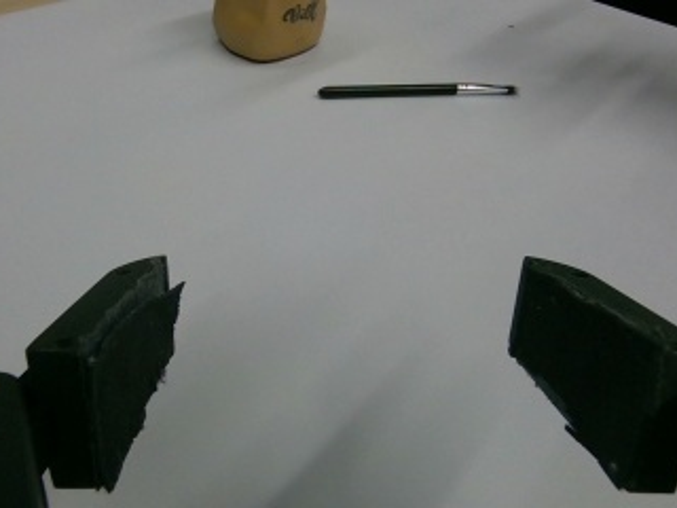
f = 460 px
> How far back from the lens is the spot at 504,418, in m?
0.183 metres from the camera.
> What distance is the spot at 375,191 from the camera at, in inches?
About 10.1 inches from the camera.
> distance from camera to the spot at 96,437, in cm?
I'd say 6.4 centimetres.
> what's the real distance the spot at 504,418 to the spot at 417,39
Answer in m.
They're about 0.323 metres apart.
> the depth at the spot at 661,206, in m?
Depth: 0.288 metres.
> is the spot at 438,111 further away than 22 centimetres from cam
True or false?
true
